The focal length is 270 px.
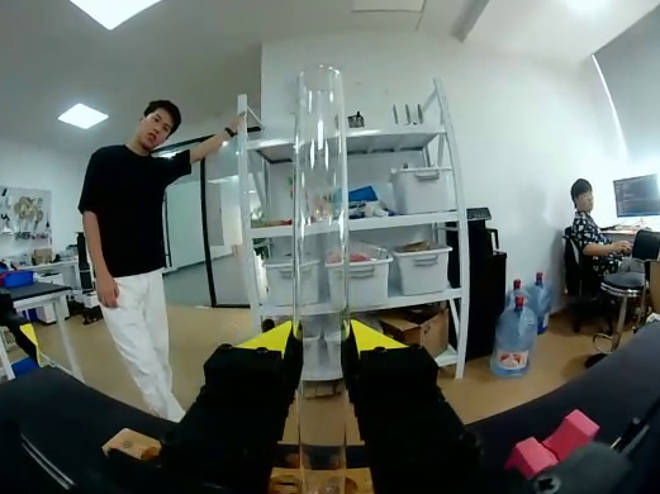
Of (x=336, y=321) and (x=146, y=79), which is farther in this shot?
(x=146, y=79)

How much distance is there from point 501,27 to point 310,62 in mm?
1701

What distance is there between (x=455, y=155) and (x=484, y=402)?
1322 millimetres

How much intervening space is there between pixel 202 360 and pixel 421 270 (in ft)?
5.831

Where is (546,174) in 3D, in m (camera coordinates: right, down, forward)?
(1.798, -0.559, 1.614)

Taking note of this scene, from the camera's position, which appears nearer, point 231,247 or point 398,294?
point 398,294

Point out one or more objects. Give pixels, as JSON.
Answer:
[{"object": "clear glass test tube", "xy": [322, 248]}]

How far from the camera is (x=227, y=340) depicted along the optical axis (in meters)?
2.286

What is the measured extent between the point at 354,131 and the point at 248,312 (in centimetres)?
255.6

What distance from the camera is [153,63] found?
170.7cm

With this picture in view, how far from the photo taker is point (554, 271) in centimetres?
168.9

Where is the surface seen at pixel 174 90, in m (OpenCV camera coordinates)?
(-1.802, -1.758, 2.296)

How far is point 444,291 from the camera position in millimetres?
1299

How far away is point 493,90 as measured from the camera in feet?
5.251

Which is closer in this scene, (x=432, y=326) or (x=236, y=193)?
(x=432, y=326)

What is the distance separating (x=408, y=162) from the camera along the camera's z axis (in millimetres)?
1731

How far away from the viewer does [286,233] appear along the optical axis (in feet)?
4.414

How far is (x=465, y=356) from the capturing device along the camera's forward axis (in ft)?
4.879
